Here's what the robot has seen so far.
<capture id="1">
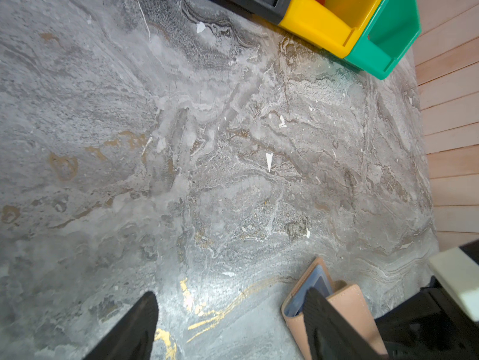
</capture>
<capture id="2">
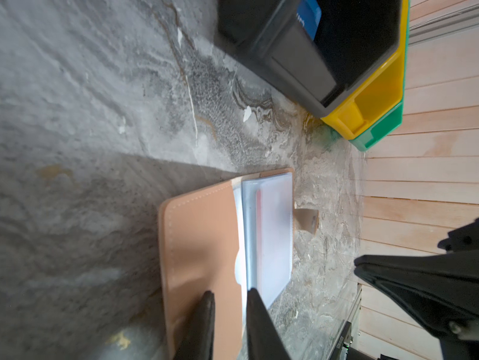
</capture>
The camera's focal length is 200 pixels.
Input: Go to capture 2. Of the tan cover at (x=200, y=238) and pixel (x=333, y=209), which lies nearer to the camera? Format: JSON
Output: {"answer": "tan cover at (x=200, y=238)"}
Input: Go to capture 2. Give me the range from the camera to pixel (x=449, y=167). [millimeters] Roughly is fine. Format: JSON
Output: {"answer_mm": 594}
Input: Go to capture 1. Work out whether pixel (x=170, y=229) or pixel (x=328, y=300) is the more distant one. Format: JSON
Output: {"answer": "pixel (x=328, y=300)"}
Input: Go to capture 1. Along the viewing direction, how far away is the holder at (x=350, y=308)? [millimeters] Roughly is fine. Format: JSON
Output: {"answer_mm": 185}
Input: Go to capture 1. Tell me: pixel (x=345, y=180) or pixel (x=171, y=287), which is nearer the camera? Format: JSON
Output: {"answer": "pixel (x=171, y=287)"}
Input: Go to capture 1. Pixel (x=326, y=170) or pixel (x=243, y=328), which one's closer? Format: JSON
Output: {"answer": "pixel (x=243, y=328)"}
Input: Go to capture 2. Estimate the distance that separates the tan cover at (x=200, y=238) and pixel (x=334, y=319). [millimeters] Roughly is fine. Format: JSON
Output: {"answer_mm": 438}
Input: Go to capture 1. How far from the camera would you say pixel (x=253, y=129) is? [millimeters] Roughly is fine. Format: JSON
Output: {"answer_mm": 208}
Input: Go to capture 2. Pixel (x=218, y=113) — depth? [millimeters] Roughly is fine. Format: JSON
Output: {"answer_mm": 124}
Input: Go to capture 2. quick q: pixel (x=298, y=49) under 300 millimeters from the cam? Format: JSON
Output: {"answer": true}
